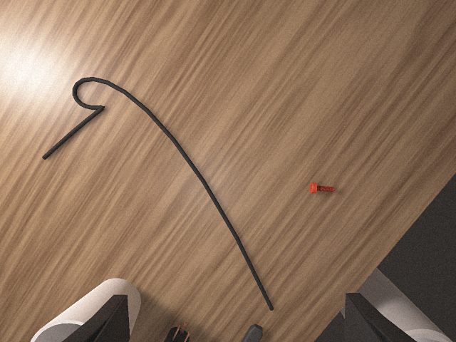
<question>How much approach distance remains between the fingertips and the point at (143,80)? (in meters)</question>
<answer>0.20</answer>
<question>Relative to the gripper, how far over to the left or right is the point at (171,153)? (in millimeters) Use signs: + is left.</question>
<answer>69</answer>
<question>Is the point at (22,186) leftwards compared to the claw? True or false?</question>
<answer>true</answer>
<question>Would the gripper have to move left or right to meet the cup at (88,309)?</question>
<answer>left</answer>
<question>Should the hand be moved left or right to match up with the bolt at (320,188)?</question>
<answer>right</answer>
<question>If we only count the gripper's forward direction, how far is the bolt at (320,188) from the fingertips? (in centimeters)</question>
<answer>19</answer>
